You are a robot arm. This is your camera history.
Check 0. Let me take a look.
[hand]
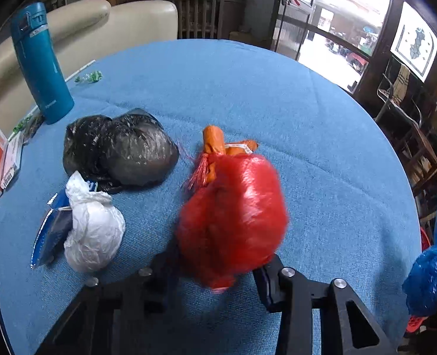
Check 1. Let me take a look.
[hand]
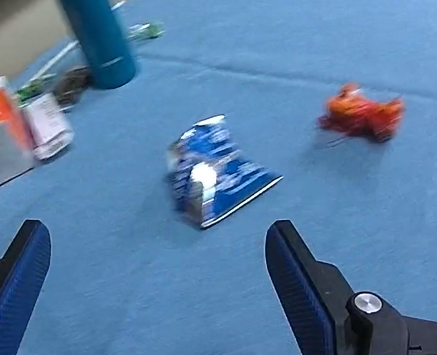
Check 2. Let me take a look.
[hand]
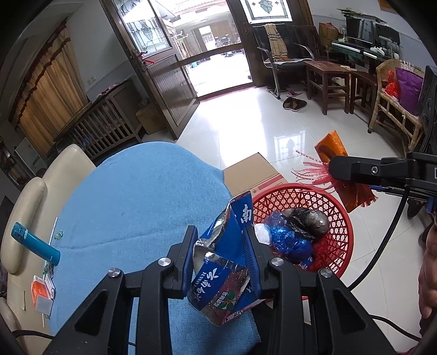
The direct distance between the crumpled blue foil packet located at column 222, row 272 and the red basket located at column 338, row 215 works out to 11.9 inches.
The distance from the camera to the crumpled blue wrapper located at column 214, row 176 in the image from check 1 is 12.4 inches.
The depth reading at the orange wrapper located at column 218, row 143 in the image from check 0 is 5.8 inches.
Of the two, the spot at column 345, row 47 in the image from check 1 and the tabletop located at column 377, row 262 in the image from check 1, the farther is the spot at column 345, row 47 in the image from check 1.
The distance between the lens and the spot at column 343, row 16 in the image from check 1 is 18.8 inches.
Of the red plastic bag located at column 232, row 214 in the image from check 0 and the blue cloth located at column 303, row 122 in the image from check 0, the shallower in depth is the red plastic bag.
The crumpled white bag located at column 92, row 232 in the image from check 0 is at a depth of 3.4 inches.
